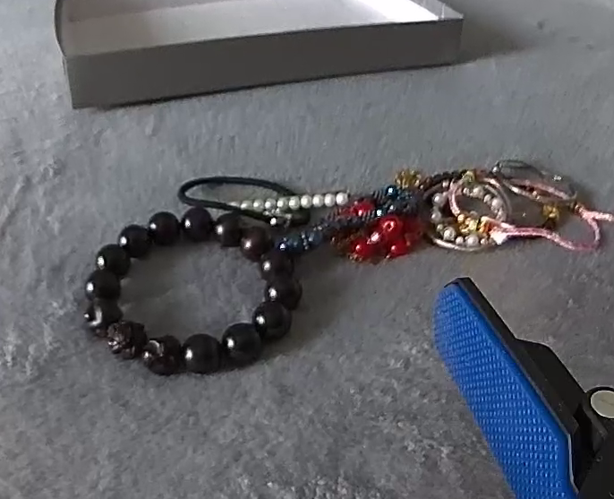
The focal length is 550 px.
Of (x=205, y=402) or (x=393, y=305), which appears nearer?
(x=205, y=402)

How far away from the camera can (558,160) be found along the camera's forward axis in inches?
12.14

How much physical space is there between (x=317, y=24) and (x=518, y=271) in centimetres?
29.9

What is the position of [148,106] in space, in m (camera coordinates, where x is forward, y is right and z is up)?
(0.321, -0.097, 0.087)

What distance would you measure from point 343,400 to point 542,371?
0.104 metres

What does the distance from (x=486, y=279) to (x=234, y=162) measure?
0.462 feet

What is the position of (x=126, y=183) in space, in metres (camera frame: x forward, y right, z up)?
(0.265, -0.090, 0.032)

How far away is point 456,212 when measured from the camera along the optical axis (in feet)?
0.825

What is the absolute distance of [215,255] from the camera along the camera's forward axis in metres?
0.233

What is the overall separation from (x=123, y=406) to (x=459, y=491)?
111 millimetres

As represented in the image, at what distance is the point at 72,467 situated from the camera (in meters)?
0.152

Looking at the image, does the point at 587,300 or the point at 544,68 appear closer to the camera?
the point at 587,300

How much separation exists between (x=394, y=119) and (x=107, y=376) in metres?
0.229

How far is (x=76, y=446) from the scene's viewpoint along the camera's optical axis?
158mm

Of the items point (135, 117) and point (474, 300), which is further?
point (135, 117)

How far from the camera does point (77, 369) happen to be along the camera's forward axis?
18.1 centimetres

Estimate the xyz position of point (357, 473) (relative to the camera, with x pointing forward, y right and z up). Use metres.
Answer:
(0.161, 0.017, -0.069)

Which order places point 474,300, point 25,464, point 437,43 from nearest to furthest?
point 474,300 → point 25,464 → point 437,43

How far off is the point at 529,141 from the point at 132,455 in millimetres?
282

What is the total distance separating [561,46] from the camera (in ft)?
1.495

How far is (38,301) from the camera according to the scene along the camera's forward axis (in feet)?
0.658

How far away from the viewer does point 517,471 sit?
0.268 feet

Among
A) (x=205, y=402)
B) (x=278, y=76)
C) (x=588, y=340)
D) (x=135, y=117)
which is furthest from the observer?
(x=278, y=76)
